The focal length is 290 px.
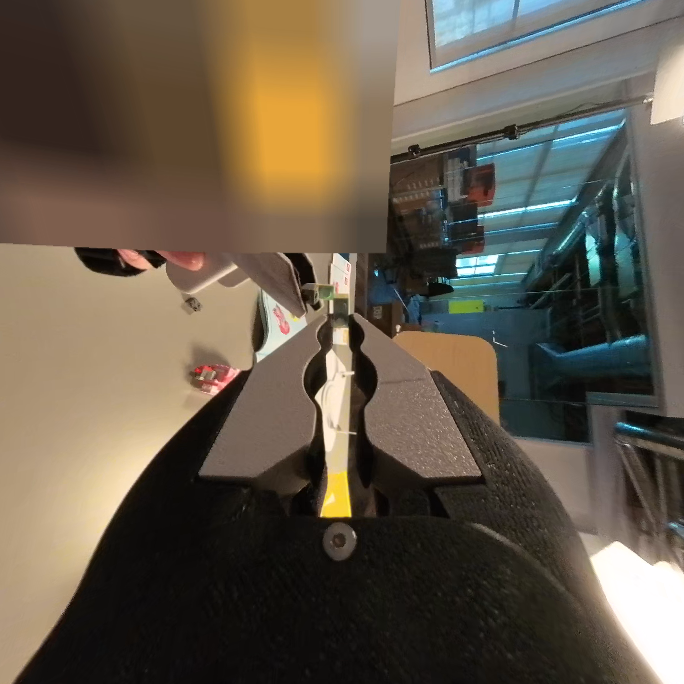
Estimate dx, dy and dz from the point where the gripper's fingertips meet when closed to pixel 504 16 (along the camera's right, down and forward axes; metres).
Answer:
(1.404, -2.805, 2.329)

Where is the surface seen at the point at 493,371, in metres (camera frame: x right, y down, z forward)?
(0.332, 0.065, 0.627)

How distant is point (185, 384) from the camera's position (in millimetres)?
334

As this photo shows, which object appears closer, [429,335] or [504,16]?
[429,335]

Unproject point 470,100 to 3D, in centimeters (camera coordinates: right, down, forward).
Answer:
(130.8, -245.2, 291.5)

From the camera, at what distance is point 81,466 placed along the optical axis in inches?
9.51

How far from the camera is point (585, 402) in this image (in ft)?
11.55

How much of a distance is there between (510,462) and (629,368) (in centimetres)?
466.6

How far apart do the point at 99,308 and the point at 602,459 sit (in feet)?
14.73

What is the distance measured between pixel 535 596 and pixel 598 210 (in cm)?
523.2

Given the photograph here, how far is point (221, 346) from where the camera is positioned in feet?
1.26

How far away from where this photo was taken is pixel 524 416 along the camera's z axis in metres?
3.93

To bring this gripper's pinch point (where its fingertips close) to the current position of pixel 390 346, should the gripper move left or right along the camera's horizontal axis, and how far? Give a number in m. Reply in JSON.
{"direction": "right", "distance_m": 0.019}

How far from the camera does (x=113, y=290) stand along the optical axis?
26.5 centimetres

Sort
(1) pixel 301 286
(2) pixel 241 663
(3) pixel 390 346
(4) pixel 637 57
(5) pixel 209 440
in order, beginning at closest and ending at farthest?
(2) pixel 241 663 < (5) pixel 209 440 < (3) pixel 390 346 < (1) pixel 301 286 < (4) pixel 637 57

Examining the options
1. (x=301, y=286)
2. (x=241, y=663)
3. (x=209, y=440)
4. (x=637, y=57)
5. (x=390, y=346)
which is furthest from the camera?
(x=637, y=57)

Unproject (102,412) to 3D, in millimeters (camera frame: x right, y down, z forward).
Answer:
(-214, 63, 257)

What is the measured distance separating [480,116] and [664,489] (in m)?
3.87

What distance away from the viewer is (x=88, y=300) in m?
0.25

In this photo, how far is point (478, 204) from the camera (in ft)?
13.35

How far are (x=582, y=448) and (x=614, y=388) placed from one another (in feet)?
3.07

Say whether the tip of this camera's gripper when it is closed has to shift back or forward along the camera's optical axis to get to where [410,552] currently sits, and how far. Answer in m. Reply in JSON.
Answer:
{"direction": "back", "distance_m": 0.105}

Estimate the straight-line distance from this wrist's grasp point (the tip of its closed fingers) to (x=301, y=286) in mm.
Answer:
28

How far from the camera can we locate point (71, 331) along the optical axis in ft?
0.78

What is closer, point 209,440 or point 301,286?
point 209,440

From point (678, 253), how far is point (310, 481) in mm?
3532
